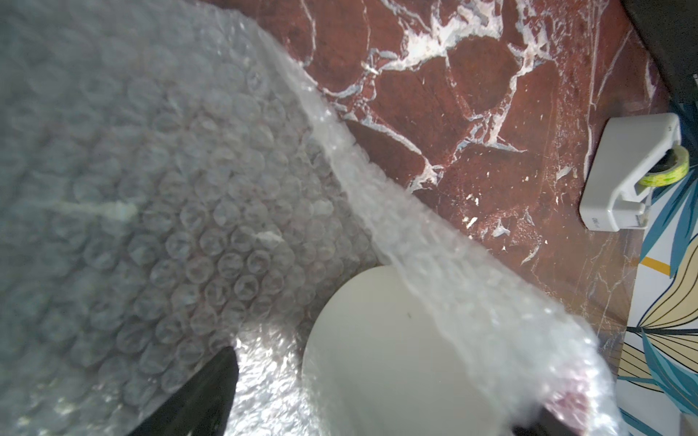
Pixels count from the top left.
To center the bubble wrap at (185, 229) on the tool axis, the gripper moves 2.4 in left and 1.7 in up.
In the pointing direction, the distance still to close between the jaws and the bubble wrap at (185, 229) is 0.6 in.
